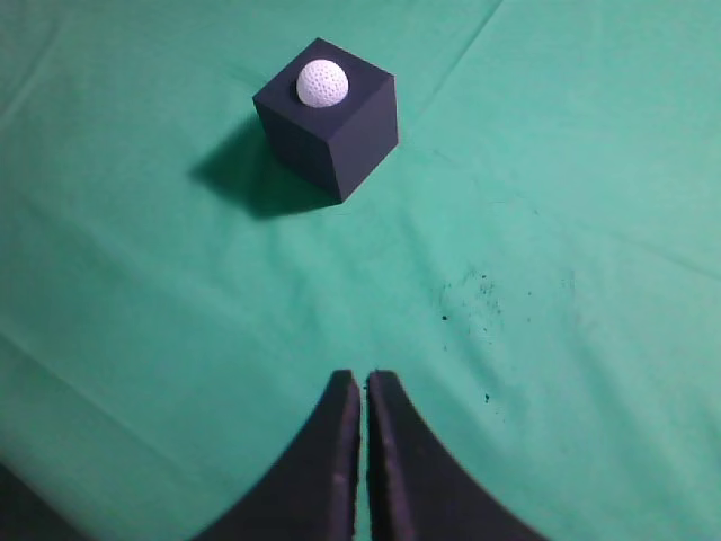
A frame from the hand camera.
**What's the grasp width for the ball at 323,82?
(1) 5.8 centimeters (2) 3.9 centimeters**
2

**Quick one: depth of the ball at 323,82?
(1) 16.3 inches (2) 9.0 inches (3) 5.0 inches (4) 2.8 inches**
1

